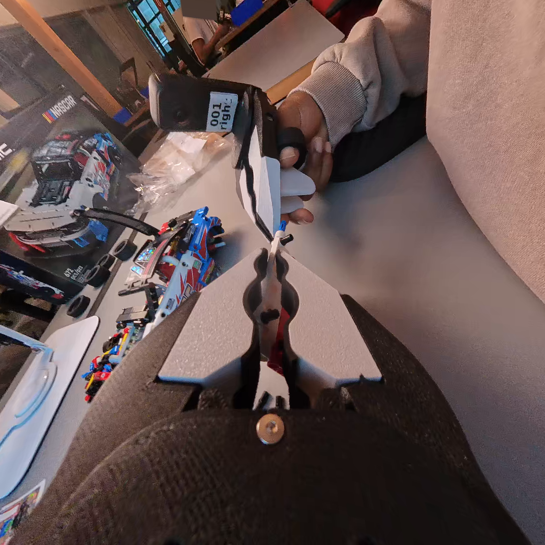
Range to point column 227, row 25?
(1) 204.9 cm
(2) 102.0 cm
(1) 204.9 cm
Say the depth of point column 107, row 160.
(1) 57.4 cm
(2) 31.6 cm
(1) 57.4 cm
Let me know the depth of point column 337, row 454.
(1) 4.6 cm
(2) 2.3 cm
(1) 4.6 cm
